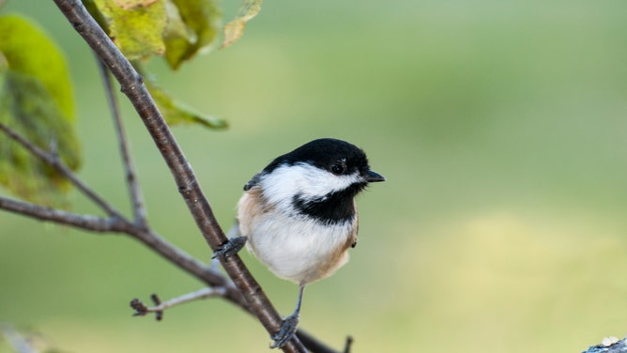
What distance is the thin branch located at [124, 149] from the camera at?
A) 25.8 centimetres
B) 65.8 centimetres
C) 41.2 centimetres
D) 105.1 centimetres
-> C) 41.2 centimetres
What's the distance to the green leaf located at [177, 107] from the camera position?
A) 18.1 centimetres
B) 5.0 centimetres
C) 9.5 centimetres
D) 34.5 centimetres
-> D) 34.5 centimetres
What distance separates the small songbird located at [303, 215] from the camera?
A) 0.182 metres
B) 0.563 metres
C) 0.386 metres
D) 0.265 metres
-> C) 0.386 metres
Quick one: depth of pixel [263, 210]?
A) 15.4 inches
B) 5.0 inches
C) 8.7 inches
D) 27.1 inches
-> A) 15.4 inches
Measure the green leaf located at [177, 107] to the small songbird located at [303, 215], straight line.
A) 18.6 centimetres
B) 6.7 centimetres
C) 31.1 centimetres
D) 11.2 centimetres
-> B) 6.7 centimetres
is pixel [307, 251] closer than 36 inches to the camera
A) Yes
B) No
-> A) Yes
